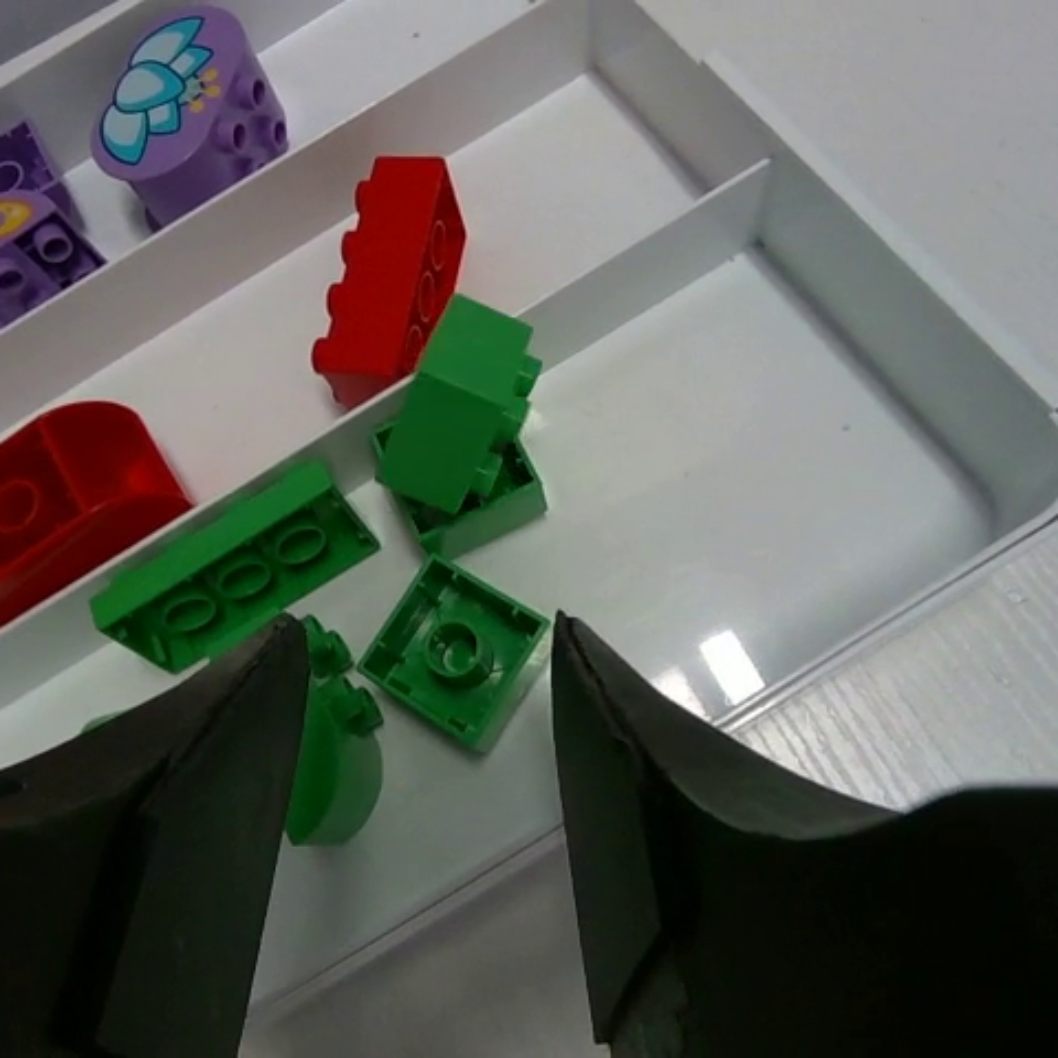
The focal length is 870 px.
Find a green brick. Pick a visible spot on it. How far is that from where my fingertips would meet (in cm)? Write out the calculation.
Where the fingertips would meet: pixel (426, 638), depth ≈ 14.9 cm
Green brick: pixel (459, 655), depth ≈ 19.7 cm
Forward = object depth - fingertip depth = 19.7 - 14.9 = 4.8 cm
Right of the fingertips ≈ 0.5 cm
Down from the fingertips ≈ 0.9 cm
Total distance = √(forward² + right² + down²) = √(4.8² + 0.5² + 0.9²) = 4.9 cm
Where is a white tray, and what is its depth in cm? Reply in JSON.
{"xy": [783, 435], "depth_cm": 21.4}
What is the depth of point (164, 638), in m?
0.21
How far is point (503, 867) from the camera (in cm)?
17.2
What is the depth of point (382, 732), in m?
0.21
